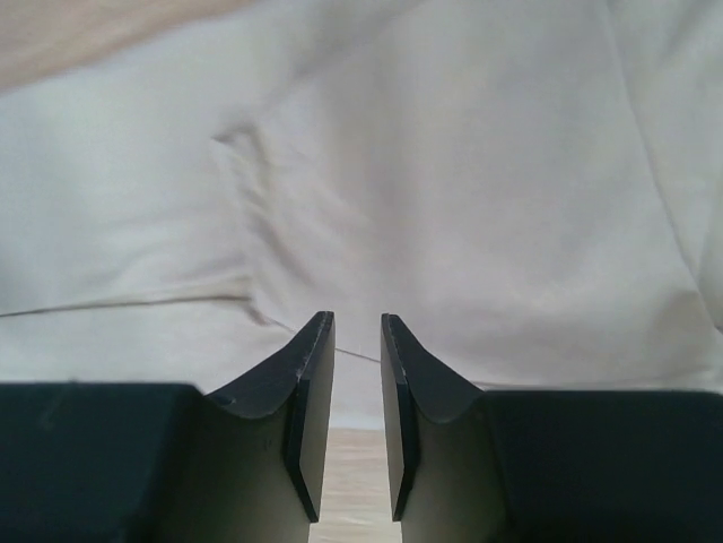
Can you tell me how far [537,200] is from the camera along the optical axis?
0.199 metres

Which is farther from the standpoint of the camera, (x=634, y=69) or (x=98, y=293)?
(x=98, y=293)

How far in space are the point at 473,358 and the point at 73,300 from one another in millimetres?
275

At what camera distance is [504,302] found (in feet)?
0.713

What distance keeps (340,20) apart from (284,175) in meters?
0.077

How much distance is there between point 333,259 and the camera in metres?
0.237

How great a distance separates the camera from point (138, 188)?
0.262 meters

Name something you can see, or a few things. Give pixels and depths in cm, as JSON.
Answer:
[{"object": "cloth", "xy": [475, 170], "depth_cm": 20.3}]

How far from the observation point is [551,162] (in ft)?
0.632

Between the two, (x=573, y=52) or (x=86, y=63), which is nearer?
(x=573, y=52)

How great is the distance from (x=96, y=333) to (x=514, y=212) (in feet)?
0.954

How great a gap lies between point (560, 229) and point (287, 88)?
5.74 inches

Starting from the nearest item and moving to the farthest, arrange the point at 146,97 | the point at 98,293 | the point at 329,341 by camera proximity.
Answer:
the point at 329,341, the point at 146,97, the point at 98,293

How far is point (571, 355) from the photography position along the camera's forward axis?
21.5 cm

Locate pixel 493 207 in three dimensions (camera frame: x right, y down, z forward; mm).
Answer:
(60, -29, 205)

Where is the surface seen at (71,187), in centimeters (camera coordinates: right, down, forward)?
(-18.5, -5.3, 27.9)

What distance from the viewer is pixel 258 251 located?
0.816 feet

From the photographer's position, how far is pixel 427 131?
0.203 metres
